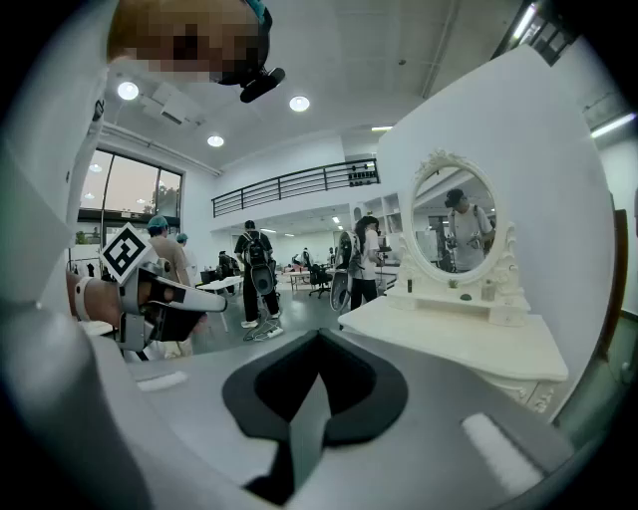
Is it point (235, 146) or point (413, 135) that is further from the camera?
point (235, 146)

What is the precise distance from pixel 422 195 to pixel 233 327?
2.996m

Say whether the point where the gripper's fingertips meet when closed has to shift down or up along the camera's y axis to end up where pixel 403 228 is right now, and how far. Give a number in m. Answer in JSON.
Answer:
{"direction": "up", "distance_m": 0.206}

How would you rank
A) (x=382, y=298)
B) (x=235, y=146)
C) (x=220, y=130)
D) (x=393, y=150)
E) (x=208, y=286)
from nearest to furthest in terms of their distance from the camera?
(x=382, y=298) < (x=208, y=286) < (x=393, y=150) < (x=220, y=130) < (x=235, y=146)

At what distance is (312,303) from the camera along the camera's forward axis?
10.489 ft

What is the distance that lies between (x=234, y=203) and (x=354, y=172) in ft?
14.336

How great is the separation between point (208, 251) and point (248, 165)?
3.610 meters

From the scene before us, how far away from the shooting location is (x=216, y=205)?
5283 millimetres

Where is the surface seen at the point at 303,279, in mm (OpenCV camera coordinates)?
(-460, 808, 4650)

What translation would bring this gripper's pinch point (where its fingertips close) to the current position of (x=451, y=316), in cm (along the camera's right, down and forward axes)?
(65.6, 25.4, 45.6)

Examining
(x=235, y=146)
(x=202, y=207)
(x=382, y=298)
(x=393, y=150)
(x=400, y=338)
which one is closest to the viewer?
(x=400, y=338)

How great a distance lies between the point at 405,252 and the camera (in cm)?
83.8

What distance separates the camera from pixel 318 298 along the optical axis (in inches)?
138.31

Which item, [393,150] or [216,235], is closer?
[393,150]

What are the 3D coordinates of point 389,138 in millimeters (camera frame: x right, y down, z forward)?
(1453, -2352, 2472)

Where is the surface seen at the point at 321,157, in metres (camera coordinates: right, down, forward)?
(0.106, -3.113, 4.400)

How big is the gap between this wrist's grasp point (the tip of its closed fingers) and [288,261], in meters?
5.704

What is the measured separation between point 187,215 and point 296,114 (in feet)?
16.150

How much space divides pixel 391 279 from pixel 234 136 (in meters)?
5.965

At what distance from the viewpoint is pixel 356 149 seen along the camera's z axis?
4.377m

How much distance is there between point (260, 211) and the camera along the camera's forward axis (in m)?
4.826

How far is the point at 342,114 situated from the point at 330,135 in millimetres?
880

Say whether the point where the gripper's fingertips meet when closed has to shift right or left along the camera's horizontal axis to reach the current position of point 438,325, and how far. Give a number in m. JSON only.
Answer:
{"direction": "right", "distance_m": 0.545}

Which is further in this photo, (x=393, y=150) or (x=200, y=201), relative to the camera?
(x=200, y=201)

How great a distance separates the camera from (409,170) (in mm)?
1853

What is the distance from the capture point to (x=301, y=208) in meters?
4.506

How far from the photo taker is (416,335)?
51.0cm
